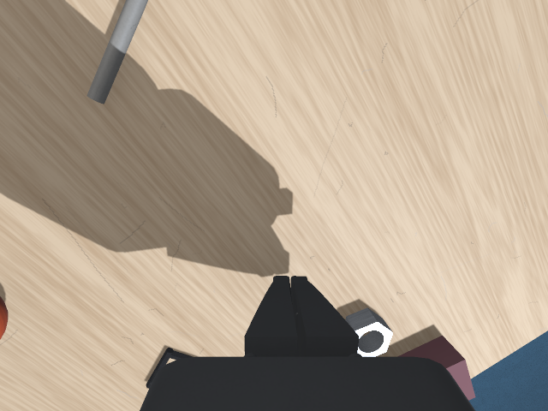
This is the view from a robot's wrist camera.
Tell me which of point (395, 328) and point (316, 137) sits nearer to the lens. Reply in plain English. Of point (395, 328) and point (316, 137), the one in front from the camera's view is point (316, 137).
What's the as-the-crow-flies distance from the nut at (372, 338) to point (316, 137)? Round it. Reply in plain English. The actual distance between the nut at (372, 338) and point (316, 137) is close to 5 inches.
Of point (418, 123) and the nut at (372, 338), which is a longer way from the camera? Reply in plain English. When point (418, 123) and the nut at (372, 338) are compared by camera distance, the farther is the nut at (372, 338).
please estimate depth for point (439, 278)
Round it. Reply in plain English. The depth of point (439, 278) is 7 inches.
